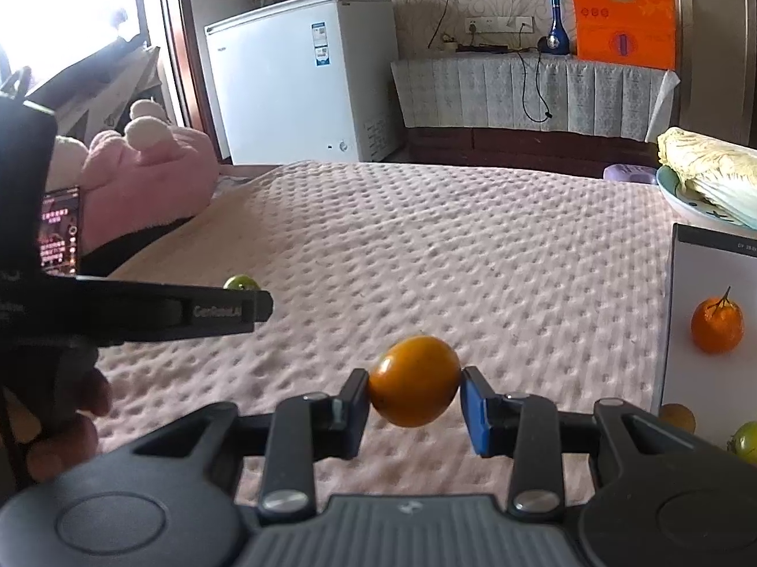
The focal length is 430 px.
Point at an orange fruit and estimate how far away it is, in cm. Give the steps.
Pixel: (414, 380)
Edges: (381, 416), (450, 347)
Size in pixels = sqrt((450 - 381)^2 + (416 - 347)^2) = 98 px
Actual size: about 3.3 cm
Depth = focal length * actual size / size in pixels = 430 * 3.3 / 98 = 14.5 cm
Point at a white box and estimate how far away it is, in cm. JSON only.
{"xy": [752, 288], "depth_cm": 28.1}
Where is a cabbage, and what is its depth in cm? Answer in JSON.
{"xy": [732, 187], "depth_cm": 35.6}
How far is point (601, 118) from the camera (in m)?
1.547
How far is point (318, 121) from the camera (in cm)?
186.1
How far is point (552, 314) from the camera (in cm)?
30.5
